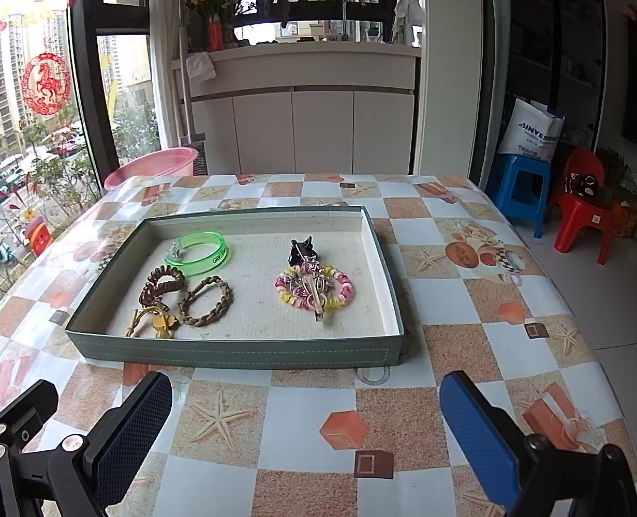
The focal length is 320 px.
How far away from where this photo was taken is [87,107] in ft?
2.987

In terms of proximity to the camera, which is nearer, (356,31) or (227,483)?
(227,483)

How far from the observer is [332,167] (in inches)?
62.02

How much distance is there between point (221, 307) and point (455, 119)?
1.376 meters

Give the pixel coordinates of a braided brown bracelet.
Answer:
[205, 301]

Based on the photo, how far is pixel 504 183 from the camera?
4.635ft

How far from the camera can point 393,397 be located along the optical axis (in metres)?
0.213

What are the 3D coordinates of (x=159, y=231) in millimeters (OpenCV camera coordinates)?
(-213, -39, 390)

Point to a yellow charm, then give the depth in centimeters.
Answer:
[157,325], 25.9 centimeters

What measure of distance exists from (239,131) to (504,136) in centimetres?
132.5

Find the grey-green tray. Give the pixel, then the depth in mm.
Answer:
(236,347), 215 mm

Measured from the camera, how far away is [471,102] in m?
1.187

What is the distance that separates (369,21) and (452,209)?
181.9 centimetres

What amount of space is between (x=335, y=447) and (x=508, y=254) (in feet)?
1.039

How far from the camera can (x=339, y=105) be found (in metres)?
1.375

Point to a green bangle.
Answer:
[198, 252]

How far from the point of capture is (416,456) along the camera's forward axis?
0.172 meters

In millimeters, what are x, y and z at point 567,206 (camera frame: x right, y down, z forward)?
(1352, -314, 1324)

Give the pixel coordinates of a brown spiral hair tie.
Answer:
(161,284)

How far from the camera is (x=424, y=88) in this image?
1204 mm

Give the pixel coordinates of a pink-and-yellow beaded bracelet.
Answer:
(345, 290)

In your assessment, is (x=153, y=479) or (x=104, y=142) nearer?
(x=153, y=479)
